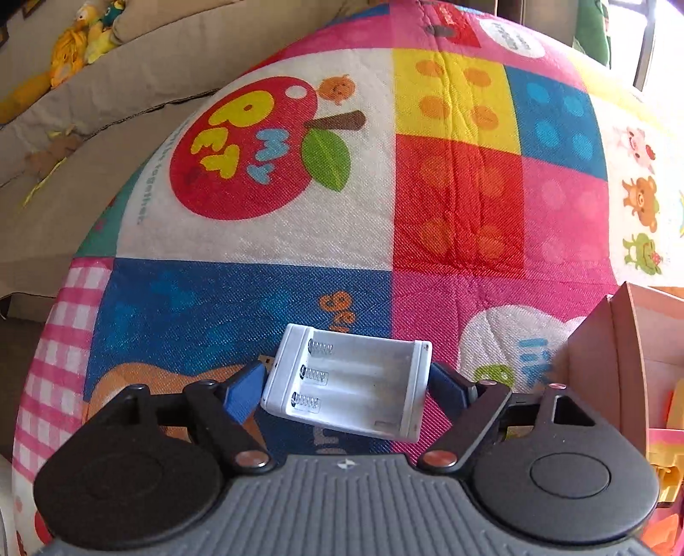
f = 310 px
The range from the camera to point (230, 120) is 0.208 m.
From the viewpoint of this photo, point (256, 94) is 0.213 m away.
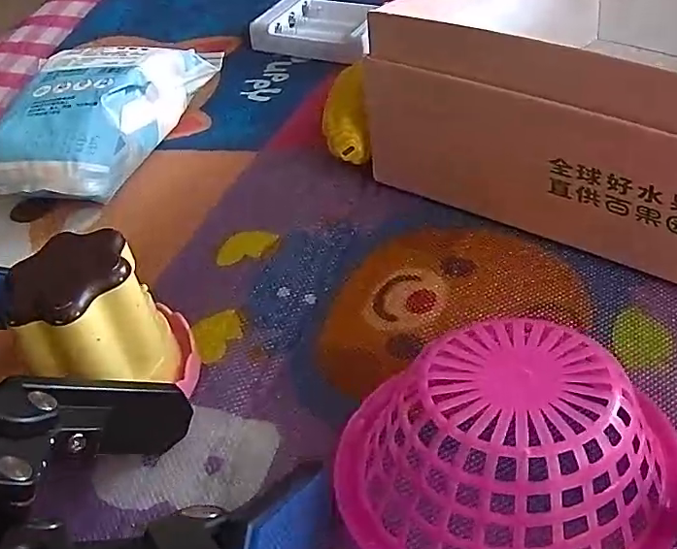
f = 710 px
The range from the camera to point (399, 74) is 0.238 m.
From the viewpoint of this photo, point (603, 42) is 0.371 m away.
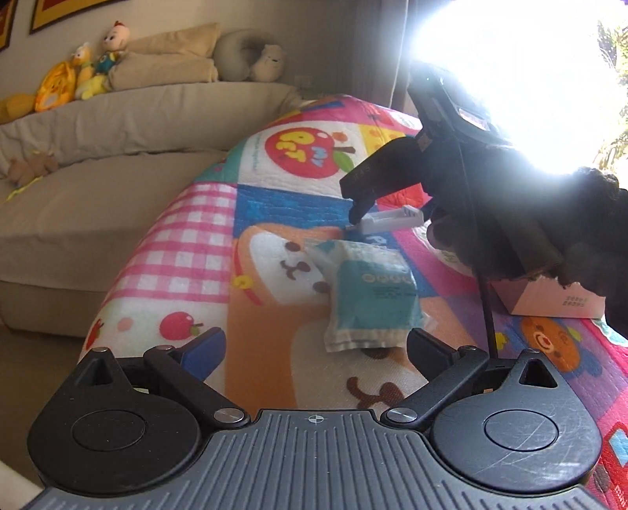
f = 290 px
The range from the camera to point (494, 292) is 0.285 m.
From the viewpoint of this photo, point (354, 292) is 0.196 m away.
